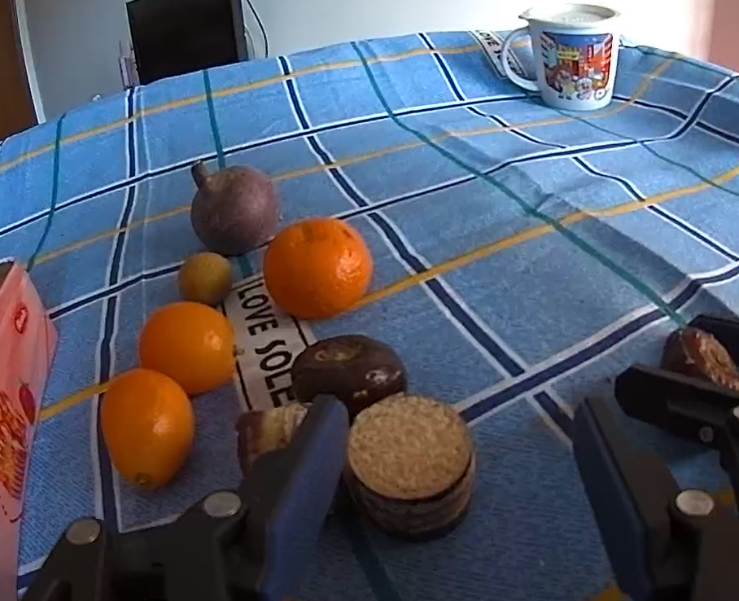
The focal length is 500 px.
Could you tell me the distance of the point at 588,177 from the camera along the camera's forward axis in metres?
0.29

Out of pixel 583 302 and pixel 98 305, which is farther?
pixel 98 305

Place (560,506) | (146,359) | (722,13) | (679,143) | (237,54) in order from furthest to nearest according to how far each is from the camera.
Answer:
(237,54), (722,13), (679,143), (146,359), (560,506)

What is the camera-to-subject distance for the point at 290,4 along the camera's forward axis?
4.719 feet

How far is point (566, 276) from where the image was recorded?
8.45 inches

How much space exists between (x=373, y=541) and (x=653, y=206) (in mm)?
250

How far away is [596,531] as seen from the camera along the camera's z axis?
120mm

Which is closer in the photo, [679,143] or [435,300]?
[435,300]

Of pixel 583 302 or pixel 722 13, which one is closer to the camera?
pixel 583 302

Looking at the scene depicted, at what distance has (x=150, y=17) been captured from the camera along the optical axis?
164.0cm

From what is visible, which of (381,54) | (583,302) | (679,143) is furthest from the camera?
(381,54)

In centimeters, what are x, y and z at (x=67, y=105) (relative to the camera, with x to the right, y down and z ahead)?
(-233.2, -138.1, 302.1)

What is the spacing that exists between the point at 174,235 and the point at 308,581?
22.8 centimetres

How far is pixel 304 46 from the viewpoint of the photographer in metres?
1.51

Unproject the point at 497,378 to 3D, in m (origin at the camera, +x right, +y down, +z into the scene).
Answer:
(0.046, 0.028, 0.174)

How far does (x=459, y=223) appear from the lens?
10.28 inches

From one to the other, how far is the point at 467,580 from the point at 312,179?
0.28 m

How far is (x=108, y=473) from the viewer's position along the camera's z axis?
6.15 inches

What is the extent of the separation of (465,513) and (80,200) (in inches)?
14.84

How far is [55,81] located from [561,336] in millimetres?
4132

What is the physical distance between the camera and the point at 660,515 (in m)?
0.07

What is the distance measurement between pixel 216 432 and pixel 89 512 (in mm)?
58

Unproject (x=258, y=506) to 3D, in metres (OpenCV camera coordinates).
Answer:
(-0.020, 0.034, 0.078)
